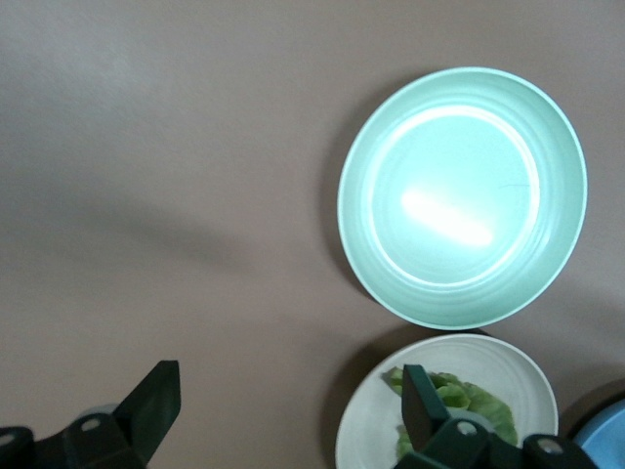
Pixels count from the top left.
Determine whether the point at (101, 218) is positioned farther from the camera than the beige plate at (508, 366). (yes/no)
No
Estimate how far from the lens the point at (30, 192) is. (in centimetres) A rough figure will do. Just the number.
27
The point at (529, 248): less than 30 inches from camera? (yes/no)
Yes
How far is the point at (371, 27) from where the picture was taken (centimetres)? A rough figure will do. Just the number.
28
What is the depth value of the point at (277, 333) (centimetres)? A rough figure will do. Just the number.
31
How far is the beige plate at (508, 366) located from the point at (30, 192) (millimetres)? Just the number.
408
